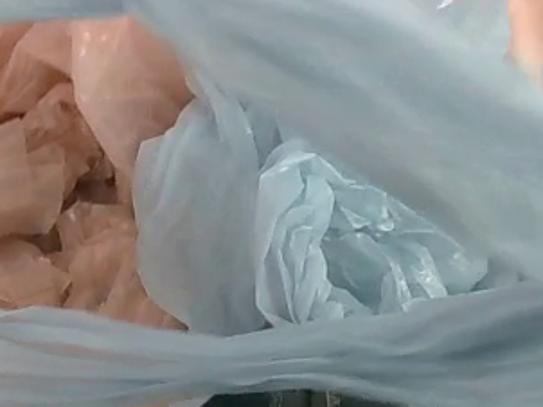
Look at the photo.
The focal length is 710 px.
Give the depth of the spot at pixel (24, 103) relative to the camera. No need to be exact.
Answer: Around 22 centimeters.
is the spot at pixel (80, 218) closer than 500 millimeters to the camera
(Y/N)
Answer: Y.
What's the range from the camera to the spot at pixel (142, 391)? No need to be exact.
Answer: Around 12 centimeters.
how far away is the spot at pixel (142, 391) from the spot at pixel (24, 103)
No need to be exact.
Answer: Around 13 centimeters.
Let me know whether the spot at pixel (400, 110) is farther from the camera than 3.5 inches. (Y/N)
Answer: Y.
